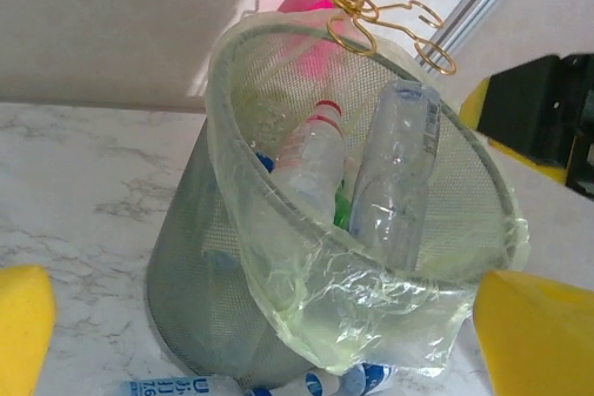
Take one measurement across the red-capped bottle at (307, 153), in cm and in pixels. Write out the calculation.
Physical size ~ 5.0 cm
Edges: (281, 147), (344, 163)
Apparent size = sqrt((344 - 281)**2 + (163 - 147)**2) = 65 px
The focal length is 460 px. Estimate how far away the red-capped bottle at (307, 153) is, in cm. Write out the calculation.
Distance = focal length * physical size / apparent size = 460 * 5.0 / 65 = 35.4 cm
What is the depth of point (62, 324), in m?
0.43
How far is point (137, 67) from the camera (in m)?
0.64
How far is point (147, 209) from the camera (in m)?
0.56
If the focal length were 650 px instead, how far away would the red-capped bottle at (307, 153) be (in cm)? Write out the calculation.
Distance = focal length * physical size / apparent size = 650 * 5.0 / 65 = 50.0 cm
